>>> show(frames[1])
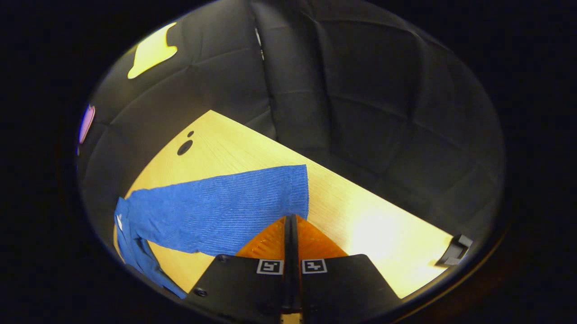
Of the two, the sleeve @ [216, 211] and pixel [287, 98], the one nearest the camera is the sleeve @ [216, 211].
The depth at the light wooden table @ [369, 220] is 12.6 cm.
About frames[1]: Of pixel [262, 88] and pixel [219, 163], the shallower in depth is pixel [219, 163].
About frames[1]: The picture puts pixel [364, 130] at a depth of 46.9 cm.
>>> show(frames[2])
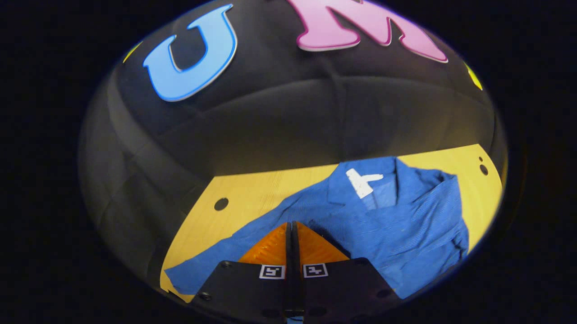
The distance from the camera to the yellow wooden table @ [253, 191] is 39.7 cm.
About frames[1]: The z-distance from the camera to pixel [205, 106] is 40.1 cm.
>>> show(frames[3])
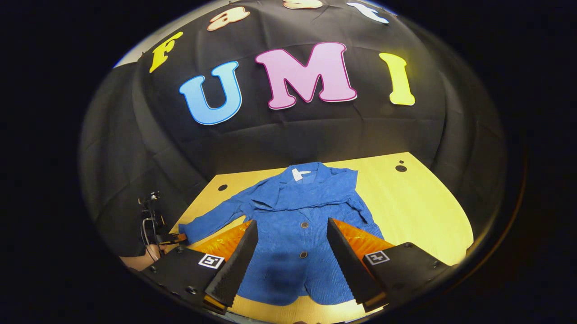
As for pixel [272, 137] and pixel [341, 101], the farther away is pixel [272, 137].
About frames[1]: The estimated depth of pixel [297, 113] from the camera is 57.7 cm.
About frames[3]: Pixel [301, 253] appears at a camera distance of 28.5 cm.
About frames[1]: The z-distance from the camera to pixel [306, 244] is 9.1 cm.
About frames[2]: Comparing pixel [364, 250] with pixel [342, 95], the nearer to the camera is pixel [364, 250].
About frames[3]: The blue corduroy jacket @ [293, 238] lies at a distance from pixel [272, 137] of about 48.1 cm.
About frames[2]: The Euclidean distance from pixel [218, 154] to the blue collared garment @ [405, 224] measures 52.0 cm.
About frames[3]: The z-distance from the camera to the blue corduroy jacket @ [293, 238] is 33.0 cm.
